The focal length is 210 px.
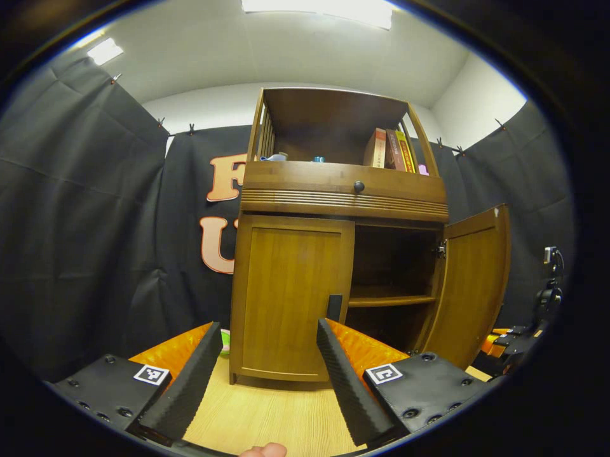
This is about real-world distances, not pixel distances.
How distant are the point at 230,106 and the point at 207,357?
7.419 feet

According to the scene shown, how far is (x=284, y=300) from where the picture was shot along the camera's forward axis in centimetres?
46.3

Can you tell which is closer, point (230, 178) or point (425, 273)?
point (425, 273)

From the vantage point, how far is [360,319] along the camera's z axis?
828 millimetres

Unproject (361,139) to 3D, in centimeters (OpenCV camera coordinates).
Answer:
(29.9, -49.9, 90.4)

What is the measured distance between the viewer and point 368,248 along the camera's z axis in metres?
0.856

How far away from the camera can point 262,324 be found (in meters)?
0.451

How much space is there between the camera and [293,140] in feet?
2.981

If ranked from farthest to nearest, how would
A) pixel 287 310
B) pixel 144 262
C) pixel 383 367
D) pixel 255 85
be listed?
1. pixel 255 85
2. pixel 144 262
3. pixel 287 310
4. pixel 383 367

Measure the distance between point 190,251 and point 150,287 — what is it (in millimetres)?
321

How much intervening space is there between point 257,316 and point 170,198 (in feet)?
3.110

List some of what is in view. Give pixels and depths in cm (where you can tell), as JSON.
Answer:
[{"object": "shoe cabinet", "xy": [338, 190], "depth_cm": 50.2}, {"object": "counter", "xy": [269, 412]}]

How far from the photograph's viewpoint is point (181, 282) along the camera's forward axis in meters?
0.930

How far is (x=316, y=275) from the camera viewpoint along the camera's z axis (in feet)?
1.563

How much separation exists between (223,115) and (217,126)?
0.695 metres

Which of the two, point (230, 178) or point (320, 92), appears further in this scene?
point (230, 178)

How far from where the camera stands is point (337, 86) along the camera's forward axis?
171.2 cm

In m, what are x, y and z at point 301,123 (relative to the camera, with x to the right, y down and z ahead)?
(0.006, -0.555, 0.836)
